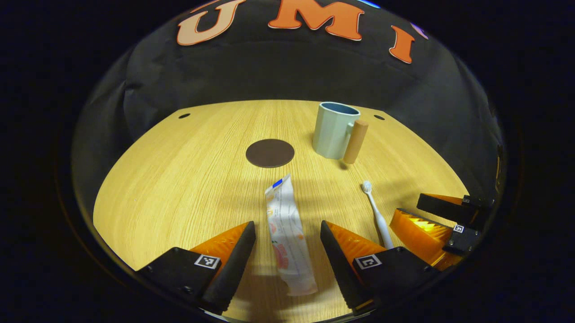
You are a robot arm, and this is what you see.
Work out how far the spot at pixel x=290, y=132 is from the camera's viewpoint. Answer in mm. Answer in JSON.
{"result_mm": 345}
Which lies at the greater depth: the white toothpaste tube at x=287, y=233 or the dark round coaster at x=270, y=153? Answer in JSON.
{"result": "dark round coaster"}
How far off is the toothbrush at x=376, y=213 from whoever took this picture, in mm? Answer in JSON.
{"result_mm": 175}
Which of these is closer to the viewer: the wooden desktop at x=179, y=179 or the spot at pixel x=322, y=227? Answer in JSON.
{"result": "spot at pixel x=322, y=227"}
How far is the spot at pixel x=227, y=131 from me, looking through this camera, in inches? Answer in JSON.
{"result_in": 13.0}
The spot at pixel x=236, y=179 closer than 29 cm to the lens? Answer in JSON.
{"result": true}
